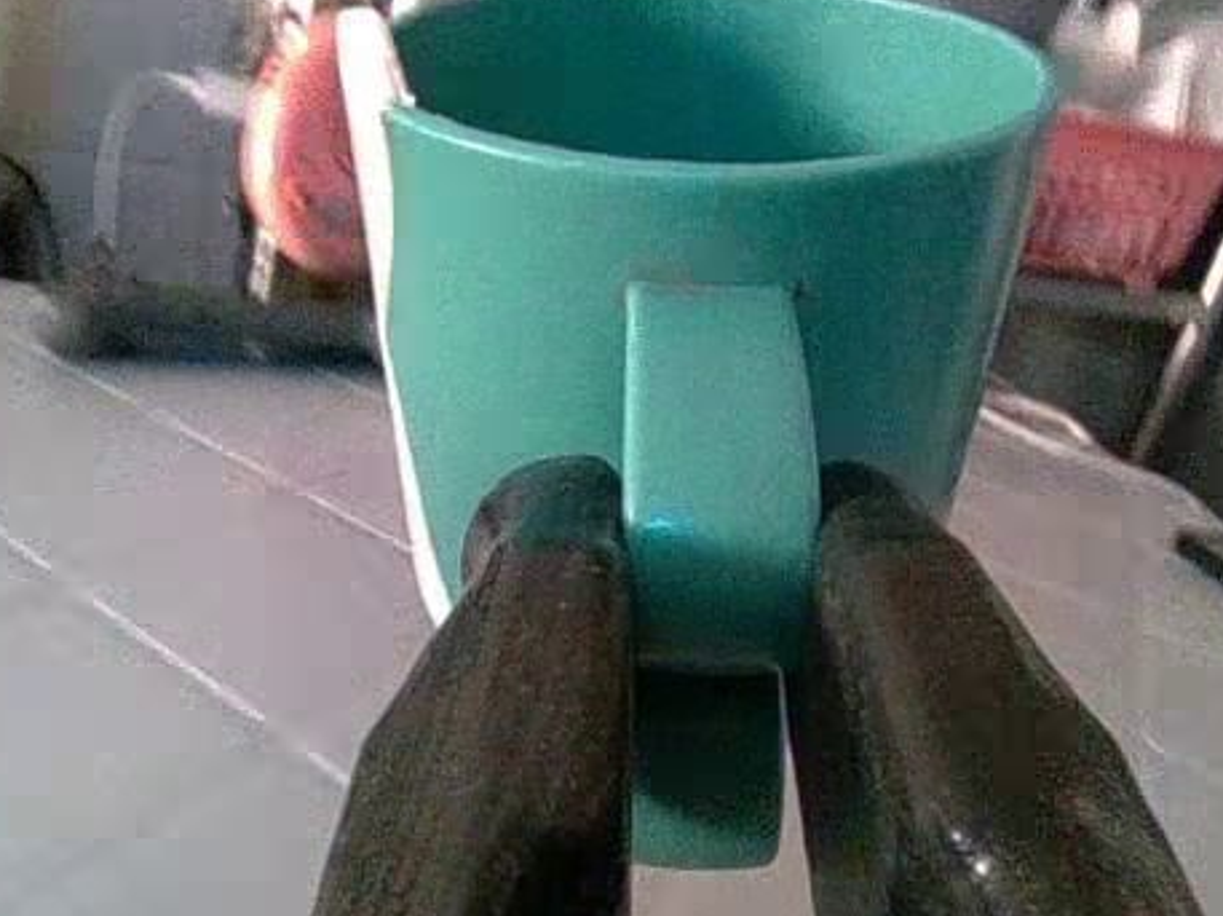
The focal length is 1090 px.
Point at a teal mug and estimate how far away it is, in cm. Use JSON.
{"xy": [694, 223], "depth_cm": 9.5}
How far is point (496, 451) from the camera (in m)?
0.118
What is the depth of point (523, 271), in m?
0.103
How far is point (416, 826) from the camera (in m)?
0.059
